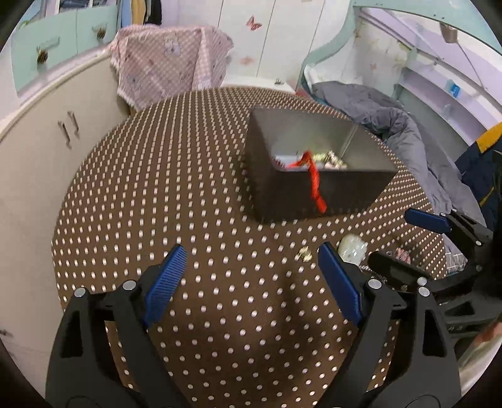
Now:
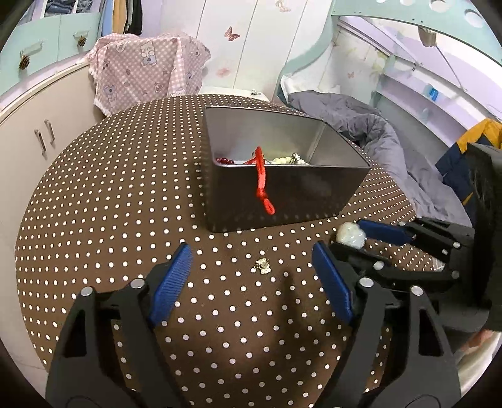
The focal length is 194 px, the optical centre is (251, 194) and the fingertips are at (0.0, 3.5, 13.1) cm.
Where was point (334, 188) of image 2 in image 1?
[367, 188]
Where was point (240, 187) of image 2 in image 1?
[295, 188]
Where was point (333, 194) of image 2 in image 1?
[365, 192]
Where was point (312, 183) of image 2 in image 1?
[351, 183]
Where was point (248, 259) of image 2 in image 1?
[291, 248]
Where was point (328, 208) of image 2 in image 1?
[358, 203]
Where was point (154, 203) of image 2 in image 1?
[203, 196]
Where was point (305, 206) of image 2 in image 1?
[340, 201]
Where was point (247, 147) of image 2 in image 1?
[286, 143]
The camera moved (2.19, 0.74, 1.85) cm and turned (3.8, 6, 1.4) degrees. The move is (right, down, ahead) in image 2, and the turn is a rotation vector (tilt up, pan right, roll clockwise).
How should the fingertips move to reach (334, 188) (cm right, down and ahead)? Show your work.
In image 1: (367, 188)
Lens distortion: too large to triangulate
Depth ≈ 15.2 cm
Right of the camera ≈ 6.9 cm
Down from the camera ≈ -0.5 cm
From the fingertips = (right, down, depth) - fingertips = (6.9, -0.5, 15.2) - (0.0, 3.5, 13.1) = (6.9, -4.0, 2.1) cm
Between the fingers? no
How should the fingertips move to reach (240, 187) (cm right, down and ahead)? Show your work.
In image 1: (295, 188)
Lens distortion: small
Without the rotation = (295, 188) rotated by (-3.8, -6, -1.4) degrees = (274, 200)
Parallax in x = 274 - 240 = 34 px
Pixels from centre = 274 - 251 = 23 px
Depth = (focal length * move right - pixels from centre * move ahead) / parallax = (194 * 2.19 - 23 * 1.85) / 34 = (424.86 - 42.55) / 34 = 382.31 / 34 = 11.2 cm
Right of the camera = (x - centre x) * depth / focal length = (240 - 251) * 11.2 / 194 = -0.6 cm
Down from the camera = (y - centre y) * depth / focal length = (187 - 194) * 11.2 / 194 = -0.4 cm
From the fingertips = (right, down, depth) - fingertips = (-0.6, -0.4, 11.2) - (0.0, 3.5, 13.1) = (-0.6, -3.9, -1.9) cm
Between the fingers? no
